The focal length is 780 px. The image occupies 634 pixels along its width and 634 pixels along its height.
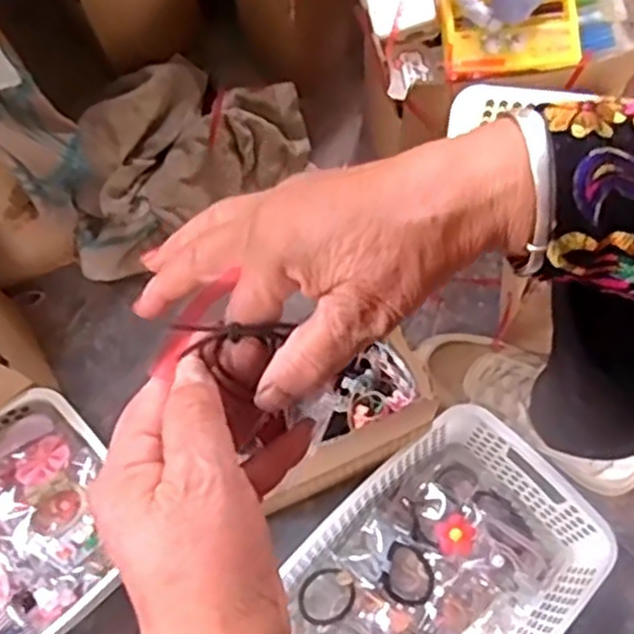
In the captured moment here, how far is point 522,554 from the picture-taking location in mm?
717

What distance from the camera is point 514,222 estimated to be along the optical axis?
27.8 centimetres

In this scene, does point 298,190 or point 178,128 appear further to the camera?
point 178,128

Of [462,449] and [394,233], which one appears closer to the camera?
[394,233]

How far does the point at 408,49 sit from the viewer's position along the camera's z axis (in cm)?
71.4

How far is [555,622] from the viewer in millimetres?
659

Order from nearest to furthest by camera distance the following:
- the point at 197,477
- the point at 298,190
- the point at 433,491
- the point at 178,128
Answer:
the point at 197,477 → the point at 298,190 → the point at 433,491 → the point at 178,128

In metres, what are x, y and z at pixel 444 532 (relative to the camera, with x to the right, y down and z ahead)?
(0.120, 0.202, 0.723)

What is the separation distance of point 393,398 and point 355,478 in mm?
107

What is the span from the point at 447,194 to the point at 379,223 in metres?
0.026

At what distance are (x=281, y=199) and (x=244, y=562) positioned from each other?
0.439 ft

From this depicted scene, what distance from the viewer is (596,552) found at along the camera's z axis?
0.667 meters

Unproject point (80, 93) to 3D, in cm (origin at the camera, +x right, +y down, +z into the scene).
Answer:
(-32.9, -31.1, 110.6)

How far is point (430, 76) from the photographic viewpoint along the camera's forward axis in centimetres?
70.7

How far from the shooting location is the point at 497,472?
0.751 m

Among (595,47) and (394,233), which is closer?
(394,233)

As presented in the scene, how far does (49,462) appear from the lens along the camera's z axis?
0.706 metres

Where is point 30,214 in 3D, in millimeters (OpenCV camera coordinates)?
(-276, -99, 765)

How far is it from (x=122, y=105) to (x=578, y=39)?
464mm

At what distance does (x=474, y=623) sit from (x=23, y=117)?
1.992 ft

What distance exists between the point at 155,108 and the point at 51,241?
0.180 meters

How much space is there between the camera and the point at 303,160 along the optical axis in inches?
34.63

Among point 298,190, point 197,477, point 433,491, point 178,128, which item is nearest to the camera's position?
point 197,477
